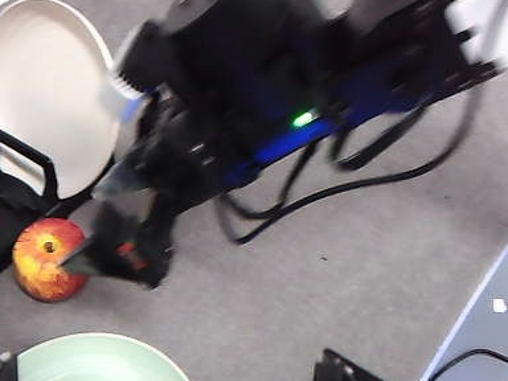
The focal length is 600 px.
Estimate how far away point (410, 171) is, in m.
0.65
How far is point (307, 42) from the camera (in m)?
0.30
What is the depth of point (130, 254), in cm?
38.9
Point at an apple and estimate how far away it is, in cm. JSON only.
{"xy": [45, 242], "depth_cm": 54.1}
